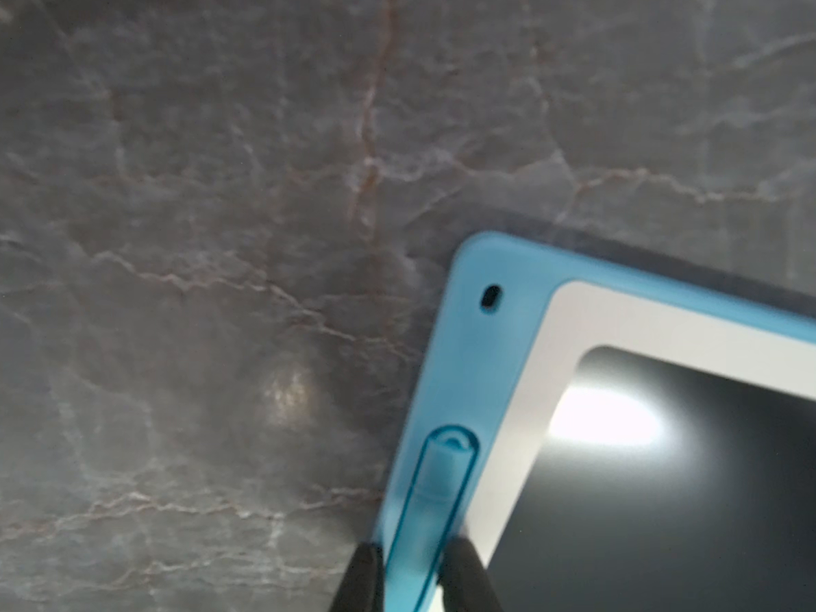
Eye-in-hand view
Find the distance between the tablet and the camera.
8.5 centimeters
Work out how much the end effector should move sideways and vertically to point at the tablet.
right 6.5 centimeters; up 2.0 centimeters
